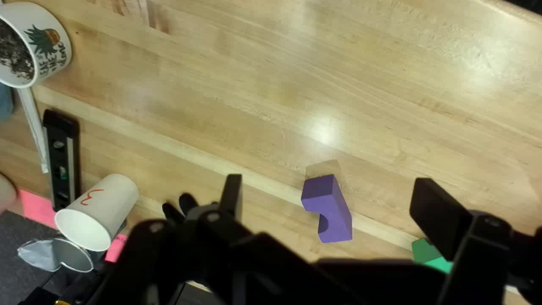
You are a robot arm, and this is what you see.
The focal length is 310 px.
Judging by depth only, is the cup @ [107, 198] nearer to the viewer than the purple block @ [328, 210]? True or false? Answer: False
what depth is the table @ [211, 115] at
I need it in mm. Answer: Approximately 370 millimeters
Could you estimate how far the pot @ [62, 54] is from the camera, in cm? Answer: Approximately 35.0 centimeters
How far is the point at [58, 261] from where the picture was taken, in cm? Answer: Approximately 50.5 centimeters
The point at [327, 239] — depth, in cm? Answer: Approximately 38.6 centimeters
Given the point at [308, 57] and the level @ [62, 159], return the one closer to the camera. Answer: The point at [308, 57]
